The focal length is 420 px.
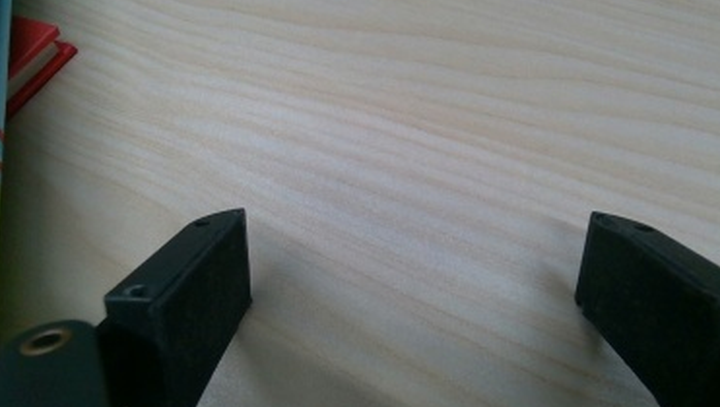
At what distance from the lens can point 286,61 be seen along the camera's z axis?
0.142m

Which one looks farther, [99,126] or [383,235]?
[99,126]

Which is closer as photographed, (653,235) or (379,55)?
(653,235)

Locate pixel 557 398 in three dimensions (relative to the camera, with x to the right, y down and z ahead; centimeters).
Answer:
(4.3, 4.2, 9.0)

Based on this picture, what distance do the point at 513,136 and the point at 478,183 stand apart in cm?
2.0

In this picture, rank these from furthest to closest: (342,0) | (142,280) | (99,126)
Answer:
(342,0), (99,126), (142,280)

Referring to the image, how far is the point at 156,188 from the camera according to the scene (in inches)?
4.66

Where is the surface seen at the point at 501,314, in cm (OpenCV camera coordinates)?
(3.3, 2.6, 9.9)

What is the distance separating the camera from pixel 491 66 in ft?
0.453

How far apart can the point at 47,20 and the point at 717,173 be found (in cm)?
22.6

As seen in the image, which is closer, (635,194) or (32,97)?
(635,194)

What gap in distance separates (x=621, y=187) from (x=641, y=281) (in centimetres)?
5.6

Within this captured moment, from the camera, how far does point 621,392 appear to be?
9.0 cm

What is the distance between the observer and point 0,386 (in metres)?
0.049

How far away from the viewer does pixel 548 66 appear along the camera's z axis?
13.7cm

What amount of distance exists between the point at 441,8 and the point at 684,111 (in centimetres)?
8.7

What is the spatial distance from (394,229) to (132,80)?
10.0cm

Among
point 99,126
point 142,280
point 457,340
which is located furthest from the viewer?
point 99,126

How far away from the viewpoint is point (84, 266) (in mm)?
108

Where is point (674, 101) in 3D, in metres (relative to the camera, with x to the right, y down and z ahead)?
(0.099, -0.032, 0.129)

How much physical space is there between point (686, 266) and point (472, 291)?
46mm

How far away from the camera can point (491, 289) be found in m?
0.102

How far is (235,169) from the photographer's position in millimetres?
121
